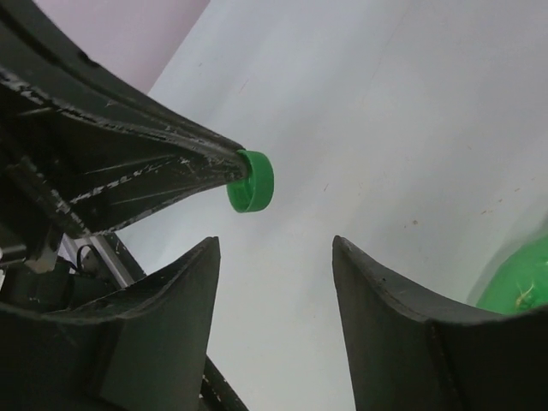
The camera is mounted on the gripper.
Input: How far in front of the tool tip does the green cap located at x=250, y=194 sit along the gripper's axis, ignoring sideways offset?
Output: 2.4 centimeters
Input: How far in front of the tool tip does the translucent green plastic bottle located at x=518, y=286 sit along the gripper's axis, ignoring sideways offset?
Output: 2.4 centimeters
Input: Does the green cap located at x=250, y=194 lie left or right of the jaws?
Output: left
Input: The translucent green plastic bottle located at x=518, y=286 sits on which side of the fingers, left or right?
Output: right
